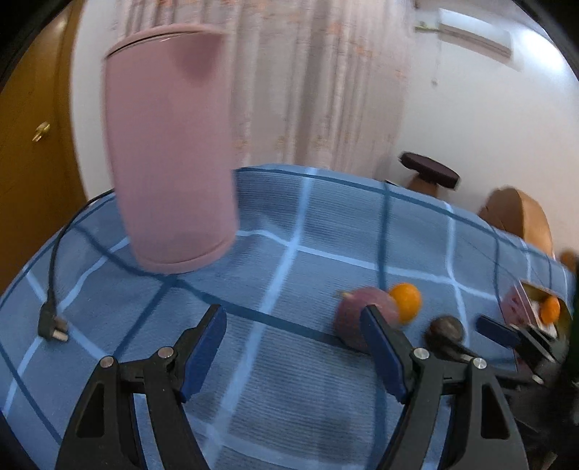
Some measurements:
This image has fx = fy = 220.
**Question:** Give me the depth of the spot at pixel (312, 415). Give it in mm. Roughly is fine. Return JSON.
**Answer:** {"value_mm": 117}

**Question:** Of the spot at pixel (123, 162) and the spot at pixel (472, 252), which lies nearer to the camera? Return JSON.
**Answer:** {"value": "spot at pixel (123, 162)"}

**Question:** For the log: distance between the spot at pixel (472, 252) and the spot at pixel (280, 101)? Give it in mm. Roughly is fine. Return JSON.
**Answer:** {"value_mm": 1015}

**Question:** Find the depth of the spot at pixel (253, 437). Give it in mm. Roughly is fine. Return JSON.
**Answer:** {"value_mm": 101}

